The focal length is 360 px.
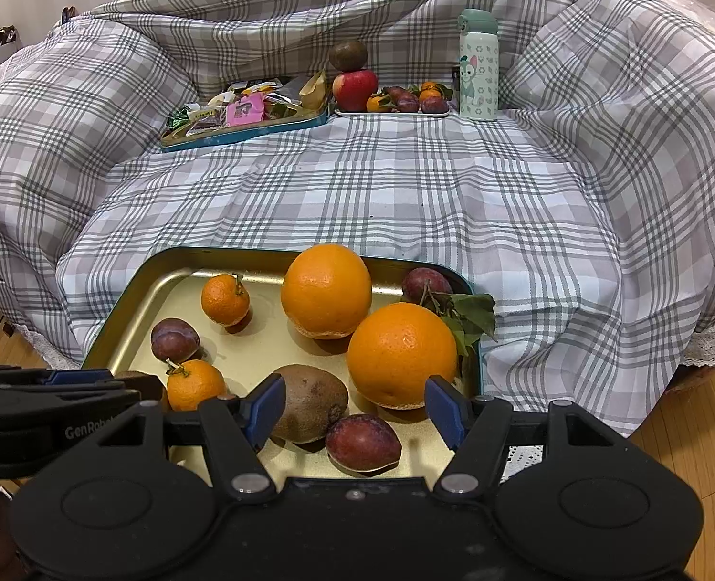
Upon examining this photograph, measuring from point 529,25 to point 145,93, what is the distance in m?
0.686

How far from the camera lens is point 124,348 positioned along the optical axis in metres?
0.272

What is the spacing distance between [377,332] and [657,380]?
10.06 inches

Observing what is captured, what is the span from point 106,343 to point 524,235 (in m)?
0.395

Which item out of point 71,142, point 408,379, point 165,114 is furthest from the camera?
point 165,114

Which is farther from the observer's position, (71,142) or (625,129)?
(71,142)

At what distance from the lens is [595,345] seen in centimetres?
28.1

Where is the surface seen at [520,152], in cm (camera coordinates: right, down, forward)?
(22.3, -19.0, 42.6)

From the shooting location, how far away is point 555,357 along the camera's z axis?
28.2 centimetres

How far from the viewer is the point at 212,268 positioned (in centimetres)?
32.7

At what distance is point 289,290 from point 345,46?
1.452 feet

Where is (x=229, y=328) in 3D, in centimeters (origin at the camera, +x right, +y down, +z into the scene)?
(-10.9, 3.2, 29.0)

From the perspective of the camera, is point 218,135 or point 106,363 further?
point 218,135

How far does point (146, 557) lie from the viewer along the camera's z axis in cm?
3.3

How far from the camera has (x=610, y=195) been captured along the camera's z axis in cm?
32.9

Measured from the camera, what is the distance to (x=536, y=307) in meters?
0.265

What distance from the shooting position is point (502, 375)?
265 millimetres
